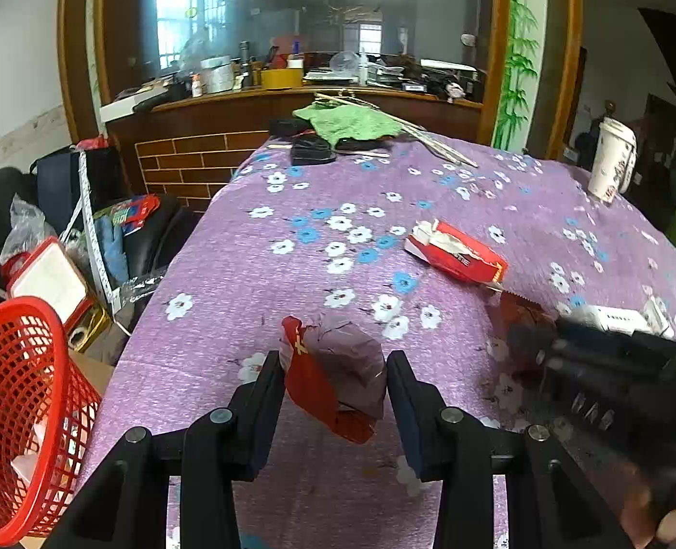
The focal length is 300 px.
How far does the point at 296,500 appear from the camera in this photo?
11.0 cm

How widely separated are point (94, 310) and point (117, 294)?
0.09 m

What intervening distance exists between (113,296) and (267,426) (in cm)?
68.2

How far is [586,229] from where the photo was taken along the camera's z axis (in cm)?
32.9

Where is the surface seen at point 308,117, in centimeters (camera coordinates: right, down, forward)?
(-5.0, -26.4, 45.0)

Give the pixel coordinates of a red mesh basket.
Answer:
(10, 404)

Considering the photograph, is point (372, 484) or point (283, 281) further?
point (283, 281)

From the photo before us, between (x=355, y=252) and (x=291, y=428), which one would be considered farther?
(x=355, y=252)

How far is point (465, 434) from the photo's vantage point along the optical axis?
6.6 cm

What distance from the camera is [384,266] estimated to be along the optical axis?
24.1cm

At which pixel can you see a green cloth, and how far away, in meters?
[348, 122], 0.432 meters

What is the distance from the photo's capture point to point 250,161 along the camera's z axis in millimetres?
410

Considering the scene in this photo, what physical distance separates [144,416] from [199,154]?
32.66 inches

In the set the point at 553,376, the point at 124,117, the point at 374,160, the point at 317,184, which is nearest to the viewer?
the point at 553,376

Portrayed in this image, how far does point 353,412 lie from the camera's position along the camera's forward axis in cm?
10.2

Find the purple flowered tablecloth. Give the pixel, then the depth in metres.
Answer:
(251, 269), 0.232 metres

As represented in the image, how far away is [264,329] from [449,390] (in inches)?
4.88

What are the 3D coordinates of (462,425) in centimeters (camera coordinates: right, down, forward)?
(3.5, 4.2, 7.0)

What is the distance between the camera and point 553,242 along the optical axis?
29.2 centimetres

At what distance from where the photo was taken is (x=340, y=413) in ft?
0.33
